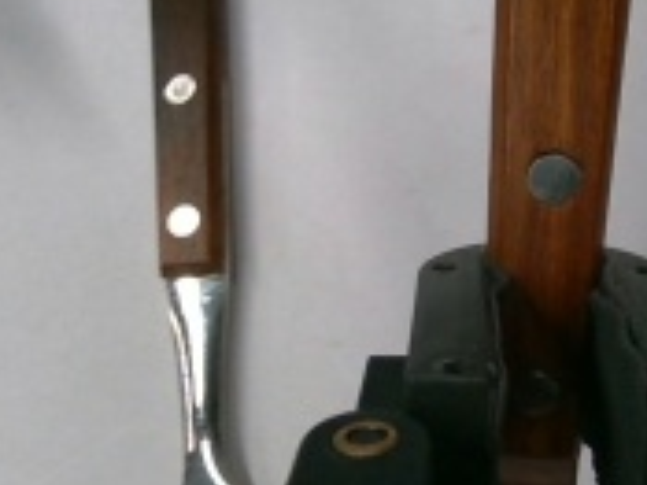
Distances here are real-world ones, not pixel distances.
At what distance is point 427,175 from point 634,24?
0.168 feet

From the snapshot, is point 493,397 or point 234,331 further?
point 234,331

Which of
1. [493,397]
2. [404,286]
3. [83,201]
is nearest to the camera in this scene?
[493,397]

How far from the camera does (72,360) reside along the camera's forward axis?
173 mm

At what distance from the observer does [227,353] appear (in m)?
0.164

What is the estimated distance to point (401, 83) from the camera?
0.164 m

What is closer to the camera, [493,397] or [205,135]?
[493,397]

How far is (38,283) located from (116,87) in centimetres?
4.4

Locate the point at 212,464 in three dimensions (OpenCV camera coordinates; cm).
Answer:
(-2.1, 4.3, 16.1)

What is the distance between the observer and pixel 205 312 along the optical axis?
163 mm

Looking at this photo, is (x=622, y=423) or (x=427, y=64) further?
(x=427, y=64)

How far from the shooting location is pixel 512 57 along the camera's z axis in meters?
0.078

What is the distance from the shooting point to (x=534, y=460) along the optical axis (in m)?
0.087

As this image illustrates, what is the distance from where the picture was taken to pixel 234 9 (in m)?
0.177

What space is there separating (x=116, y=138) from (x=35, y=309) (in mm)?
39

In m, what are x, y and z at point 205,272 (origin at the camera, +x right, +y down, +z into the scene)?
(-0.022, 0.006, 0.160)

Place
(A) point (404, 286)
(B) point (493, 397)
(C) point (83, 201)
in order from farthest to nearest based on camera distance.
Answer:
(C) point (83, 201) > (A) point (404, 286) > (B) point (493, 397)

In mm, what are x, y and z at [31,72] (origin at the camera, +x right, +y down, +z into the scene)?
(-62, -37, 187)

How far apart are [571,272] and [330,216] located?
0.085m

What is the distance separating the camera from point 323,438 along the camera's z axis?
0.225ft

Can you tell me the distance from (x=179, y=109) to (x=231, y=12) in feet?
0.086

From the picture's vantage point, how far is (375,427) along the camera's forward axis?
6.9cm

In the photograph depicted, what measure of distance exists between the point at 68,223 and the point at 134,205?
0.015m
